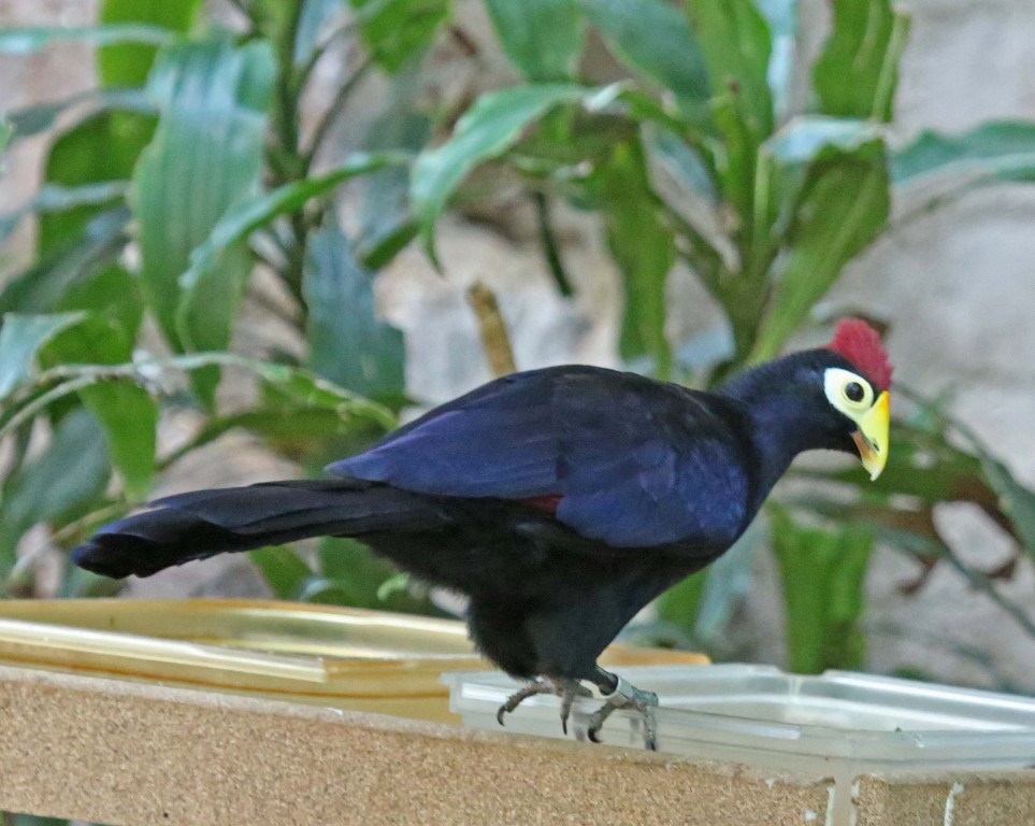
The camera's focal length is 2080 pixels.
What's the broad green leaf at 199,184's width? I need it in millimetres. 80 mm
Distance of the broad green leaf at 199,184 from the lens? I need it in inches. 54.4 in
